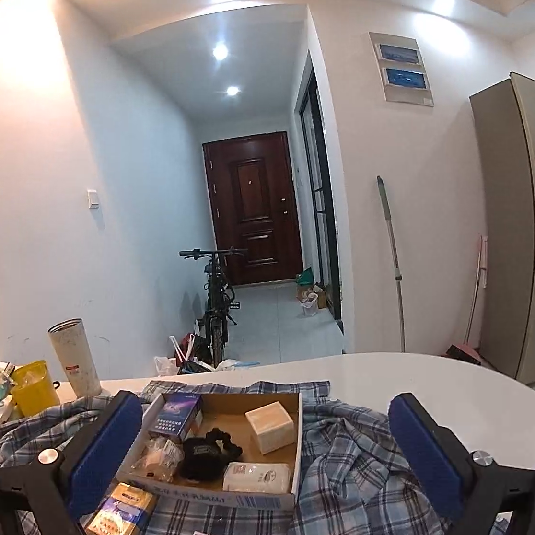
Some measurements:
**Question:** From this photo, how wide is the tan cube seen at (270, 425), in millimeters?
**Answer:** 55 mm

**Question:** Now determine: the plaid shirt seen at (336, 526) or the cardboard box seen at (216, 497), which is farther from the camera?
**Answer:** the cardboard box

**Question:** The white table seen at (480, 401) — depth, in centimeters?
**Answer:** 37.7 cm

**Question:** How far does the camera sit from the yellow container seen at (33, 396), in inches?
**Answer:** 17.6 in

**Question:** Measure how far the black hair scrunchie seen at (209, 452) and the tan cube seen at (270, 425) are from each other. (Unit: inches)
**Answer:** 3.4 in

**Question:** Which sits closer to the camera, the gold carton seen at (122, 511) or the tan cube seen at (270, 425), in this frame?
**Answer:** the gold carton

